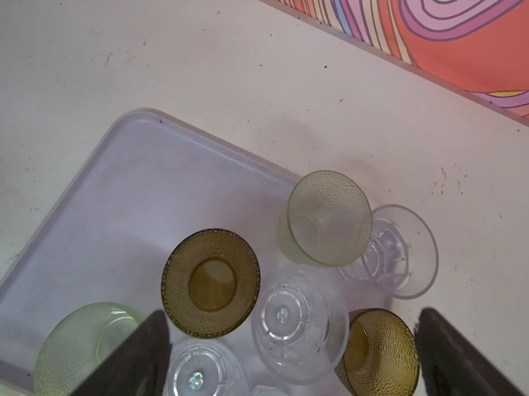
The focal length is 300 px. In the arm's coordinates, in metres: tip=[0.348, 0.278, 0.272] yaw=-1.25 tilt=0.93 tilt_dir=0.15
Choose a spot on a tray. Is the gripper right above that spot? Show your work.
Tray: at (162, 183)
Where the gripper would land: (247, 316)
Gap right in the picture ≈ -0.100 m
Gap up in the picture ≈ 0.129 m
Picture right, in the arm's axes = (cos(yaw), sin(yaw)) = (cos(-1.25), sin(-1.25)) = (0.315, -0.949)
Picture up, in the arm's axes = (-sin(yaw), cos(yaw)) = (0.949, 0.315)
Move = gap right · picture right + gap up · picture up = -0.100 · (0.315, -0.949) + 0.129 · (0.949, 0.315) = (0.091, 0.136) m
Target = tip + move = (0.348, 0.278) + (0.091, 0.136) = (0.439, 0.414) m
Length of the move = √(0.091² + 0.136²) = 0.164 m
Lined up (within 0.02 m)? 0.164 ≥ 0.02, so no
